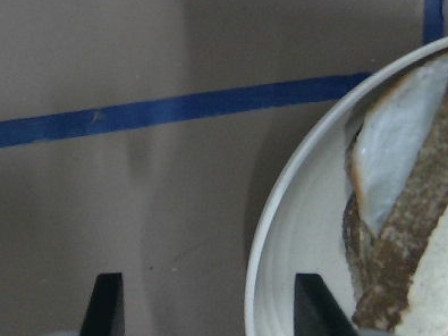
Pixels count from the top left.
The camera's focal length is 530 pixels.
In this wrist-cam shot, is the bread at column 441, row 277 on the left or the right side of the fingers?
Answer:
right
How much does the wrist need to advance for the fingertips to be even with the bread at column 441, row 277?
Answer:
2.1 centimeters
